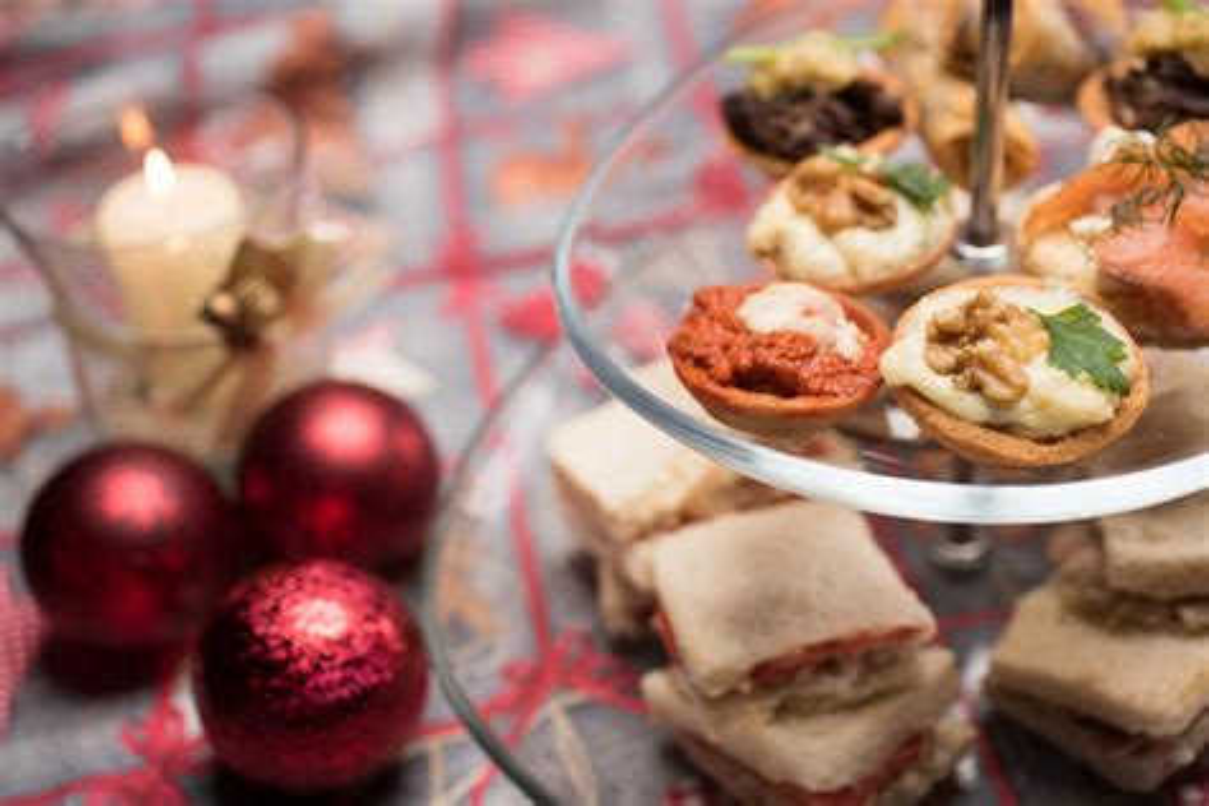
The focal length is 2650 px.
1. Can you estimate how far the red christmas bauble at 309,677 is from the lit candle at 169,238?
16.2 cm
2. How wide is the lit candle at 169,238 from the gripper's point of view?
5.1 cm
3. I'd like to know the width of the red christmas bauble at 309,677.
6.0 cm
